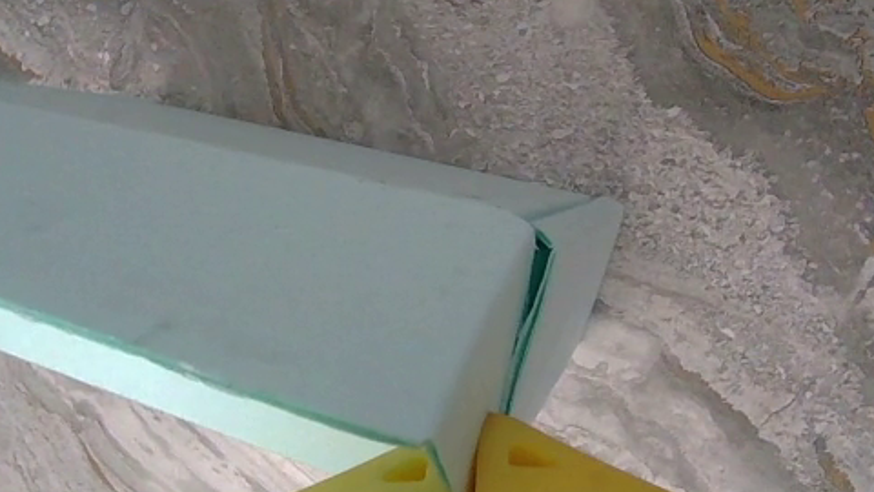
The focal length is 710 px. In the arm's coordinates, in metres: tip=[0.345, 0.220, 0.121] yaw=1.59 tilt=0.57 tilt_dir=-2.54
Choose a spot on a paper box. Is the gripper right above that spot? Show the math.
Paper box: pixel (330, 303)
Where the gripper would land: (595, 334)
Gap right in the image ≈ -0.017 m
Gap up in the image ≈ 0.022 m
Image right, in the arm's axes = (cos(yaw), sin(yaw)) = (cos(1.59), sin(1.59)) = (-0.019, 1.000)
Image up, in the arm's axes = (-sin(yaw), cos(yaw)) = (-1.000, -0.019)
Move = gap right * image right + gap up * image up = -0.017 * (-0.019, 1.000) + 0.022 * (-1.000, -0.019) = (-0.022, -0.017) m
Goal = tip + move = (0.345, 0.220) + (-0.022, -0.017) = (0.323, 0.203) m
Length of the move = sqrt((-0.022)^2 + (-0.017)^2) = 0.028 m
Lined up (within 0.02 m)? 0.028 >= 0.02, so no
